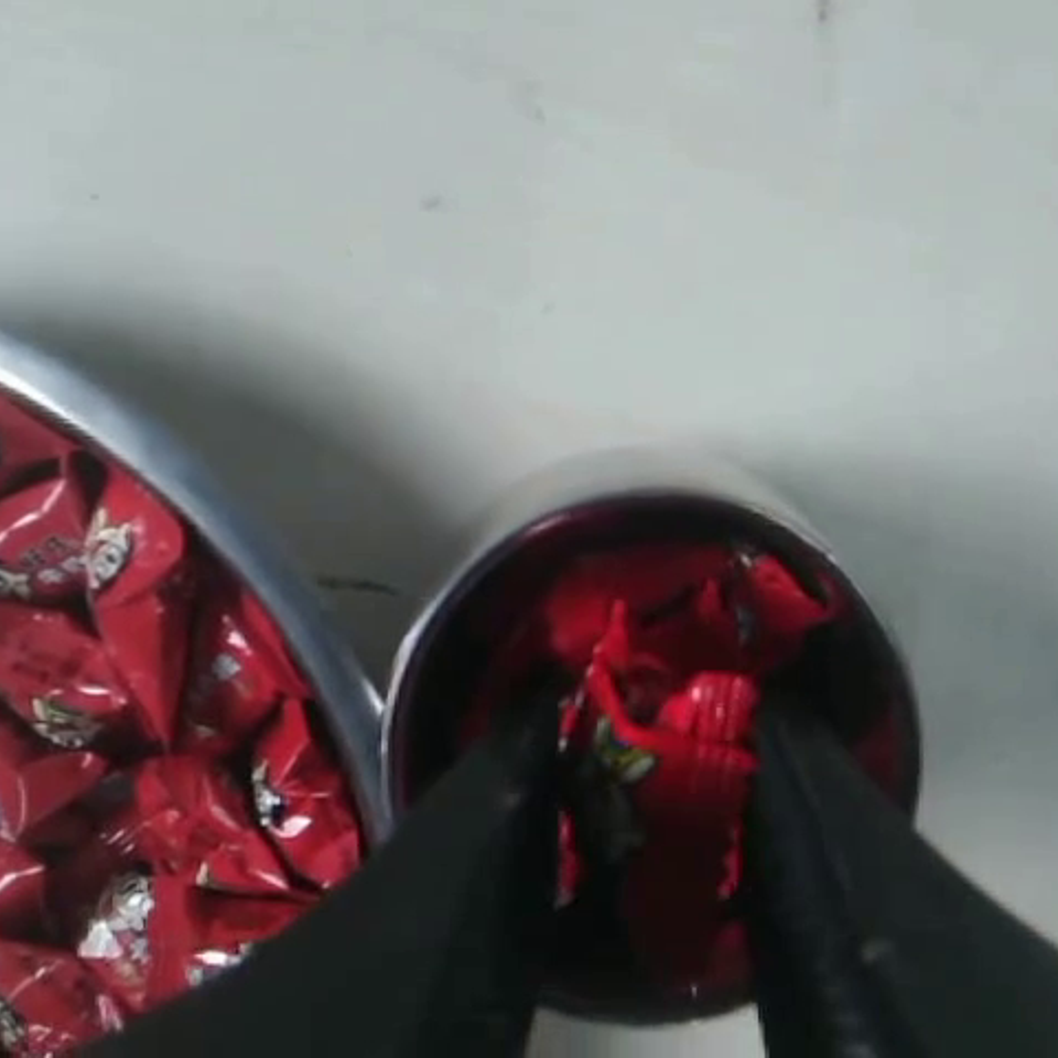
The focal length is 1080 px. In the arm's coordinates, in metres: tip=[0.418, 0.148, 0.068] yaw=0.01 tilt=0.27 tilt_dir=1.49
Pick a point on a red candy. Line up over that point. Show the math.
Red candy: pixel (18, 545)
Where the gripper would land: (655, 771)
Offset right in the image: about -0.105 m
Offset up in the image: about 0.014 m
Image right, in the arm's axes = (cos(yaw), sin(yaw)) = (cos(0.01), sin(0.01)) = (1.000, 0.010)
Image up, in the arm's axes = (-sin(yaw), cos(yaw)) = (-0.010, 1.000)
Move = offset right * image right + offset up * image up = -0.105 * (1.000, 0.010) + 0.014 * (-0.010, 1.000) = (-0.105, 0.013) m
Target = tip + move = (0.418, 0.148) + (-0.105, 0.013) = (0.313, 0.161) m
Distance to move = sqrt((-0.105)^2 + 0.013^2) = 0.106 m
Lined up before moving (within 0.02 m)? 0.106 >= 0.02, so no
